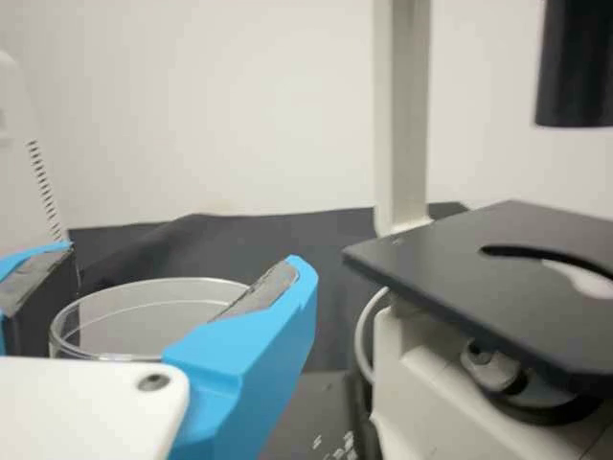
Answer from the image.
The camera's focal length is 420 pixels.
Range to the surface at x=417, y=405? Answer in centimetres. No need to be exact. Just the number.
28
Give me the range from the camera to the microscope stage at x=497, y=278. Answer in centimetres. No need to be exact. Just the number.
22
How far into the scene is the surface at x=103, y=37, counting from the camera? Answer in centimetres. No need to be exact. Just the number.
85
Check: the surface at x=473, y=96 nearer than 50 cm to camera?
Nope.
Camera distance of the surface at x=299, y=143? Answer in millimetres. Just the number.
878
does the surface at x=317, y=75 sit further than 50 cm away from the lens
Yep.
